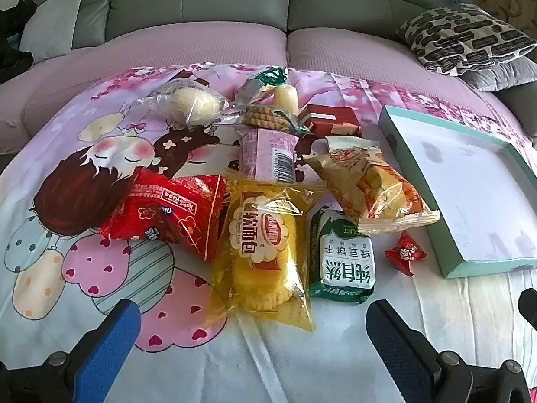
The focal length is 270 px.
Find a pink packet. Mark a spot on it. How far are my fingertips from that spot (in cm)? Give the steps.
Where the fingertips would meet: at (251, 295), depth: about 13.1 cm
Pink packet: at (266, 149), depth: about 21.9 cm
Ahead = object depth - fingertip depth = 21.9 - 13.1 = 8.8 cm
Right of the fingertips: about 1.2 cm
Down from the fingertips: about -9.9 cm
Total distance = sqrt(ahead^2 + right^2 + down^2) = sqrt(8.8^2 + 1.2^2 + (-9.9)^2) = 13.3 cm
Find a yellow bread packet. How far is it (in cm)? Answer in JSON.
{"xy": [259, 267], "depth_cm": 14.8}
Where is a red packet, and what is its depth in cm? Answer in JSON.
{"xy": [160, 208], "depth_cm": 17.3}
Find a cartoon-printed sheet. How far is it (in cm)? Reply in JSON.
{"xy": [240, 401], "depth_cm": 13.2}
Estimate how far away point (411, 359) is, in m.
0.07
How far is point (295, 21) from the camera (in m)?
0.80
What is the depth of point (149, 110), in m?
0.31
